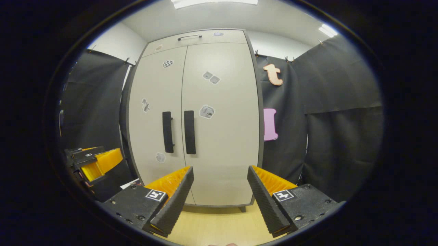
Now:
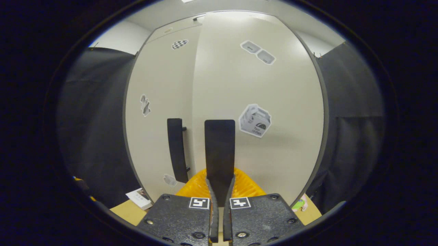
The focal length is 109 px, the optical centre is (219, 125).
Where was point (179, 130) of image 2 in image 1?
[169, 119]
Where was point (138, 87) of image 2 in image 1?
[139, 93]
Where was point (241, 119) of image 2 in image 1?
[202, 112]
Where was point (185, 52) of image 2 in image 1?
[172, 71]
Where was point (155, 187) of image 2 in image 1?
[149, 167]
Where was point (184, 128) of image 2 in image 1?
[172, 118]
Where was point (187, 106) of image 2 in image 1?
[172, 106]
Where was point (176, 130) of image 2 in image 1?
[167, 118]
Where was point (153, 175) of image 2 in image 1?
[148, 156]
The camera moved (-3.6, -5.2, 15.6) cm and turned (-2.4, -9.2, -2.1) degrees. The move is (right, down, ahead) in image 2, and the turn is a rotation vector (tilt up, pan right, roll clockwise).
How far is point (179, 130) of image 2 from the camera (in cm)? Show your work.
Same point in image 1: (169, 119)
Lens distortion: too large to triangulate
Depth: about 17.8 cm
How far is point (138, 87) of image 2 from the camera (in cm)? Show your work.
Same point in image 1: (139, 93)
Lens distortion: too large to triangulate
Depth: about 22.5 cm
